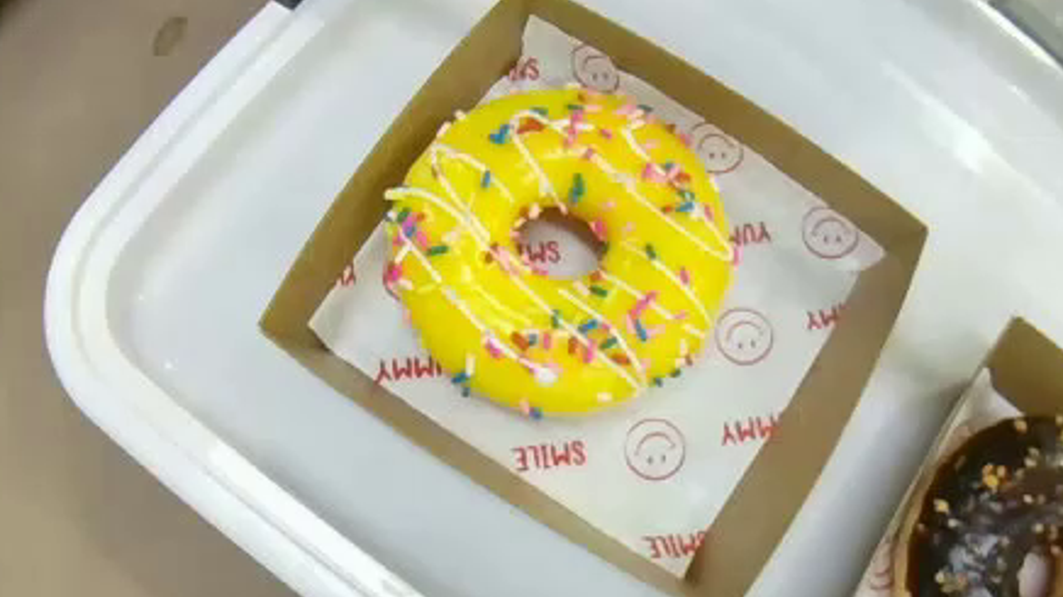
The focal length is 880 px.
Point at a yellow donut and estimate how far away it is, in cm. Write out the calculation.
Pixel: (547, 344)
Edge pixels: (422, 336), (699, 163)
Apparent size = √((699 − 422)² + (336 − 163)²) = 327 px
Actual size ≈ 8.7 cm
Distance from the camera = focal length × actual size / apparent size = 880 × 8.7 / 327 = 23.4 cm
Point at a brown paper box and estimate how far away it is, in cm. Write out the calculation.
Pixel: (747, 532)
Edge pixels: (378, 143), (834, 431)
Apparent size = √((834 − 378)² + (431 − 143)²) = 539 px
Actual size ≈ 14.6 cm
Distance from the camera = focal length × actual size / apparent size = 880 × 14.6 / 539 = 23.8 cm
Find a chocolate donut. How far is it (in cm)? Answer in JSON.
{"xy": [1034, 483], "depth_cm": 22.7}
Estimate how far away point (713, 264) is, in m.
0.233
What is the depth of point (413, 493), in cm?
23.6
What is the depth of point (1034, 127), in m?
0.288
